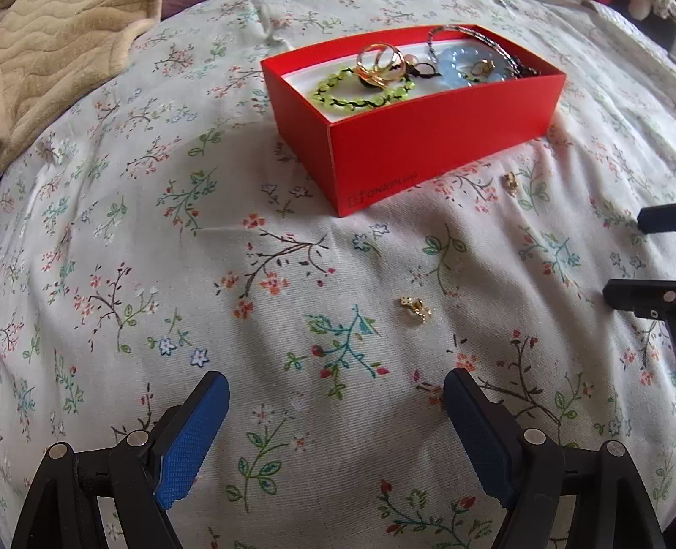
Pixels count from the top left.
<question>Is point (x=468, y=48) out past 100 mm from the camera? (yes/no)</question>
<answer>yes</answer>
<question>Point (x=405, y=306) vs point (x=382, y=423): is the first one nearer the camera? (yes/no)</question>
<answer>no</answer>
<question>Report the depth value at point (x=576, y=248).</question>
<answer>140 mm</answer>
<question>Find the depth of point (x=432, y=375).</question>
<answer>122 mm</answer>
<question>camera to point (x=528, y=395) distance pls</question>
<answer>110 mm</answer>
